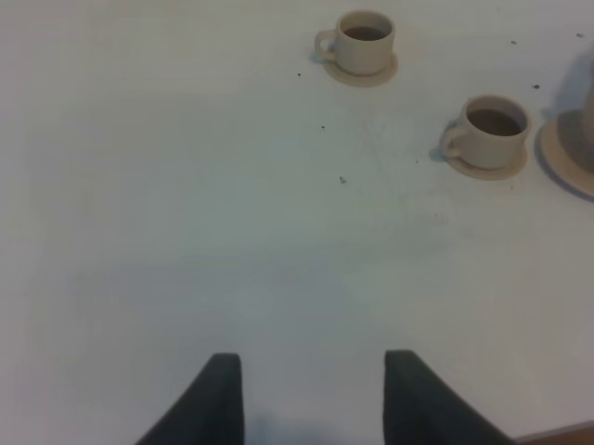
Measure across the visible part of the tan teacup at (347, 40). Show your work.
Actual size ≈ 7.6 cm
Edges: (316, 36), (392, 47)
Size in the image = √((392 − 316)² + (47 − 36)²) = 77 px
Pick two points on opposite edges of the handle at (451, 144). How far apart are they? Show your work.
Actual size ≈ 2.5 cm
Edges: (448, 156), (457, 127)
Size in the image = √((457 − 448)² + (156 − 127)²) = 30 px
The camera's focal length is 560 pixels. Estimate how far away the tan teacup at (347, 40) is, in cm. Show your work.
Distance = focal length × actual size / size in the image = 560 × 7.6 / 77 = 55.3 cm
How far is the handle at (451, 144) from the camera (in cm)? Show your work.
Distance = focal length × actual size / size in the image = 560 × 2.5 / 30 = 46.7 cm
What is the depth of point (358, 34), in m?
0.56
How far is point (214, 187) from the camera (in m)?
0.46
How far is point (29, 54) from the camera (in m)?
0.58
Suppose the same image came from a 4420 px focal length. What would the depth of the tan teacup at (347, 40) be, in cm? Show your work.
Distance = focal length × actual size / size in the image = 4420 × 7.6 / 77 = 436.3 cm
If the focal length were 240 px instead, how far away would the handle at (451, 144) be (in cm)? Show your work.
Distance = focal length × actual size / size in the image = 240 × 2.5 / 30 = 20.0 cm
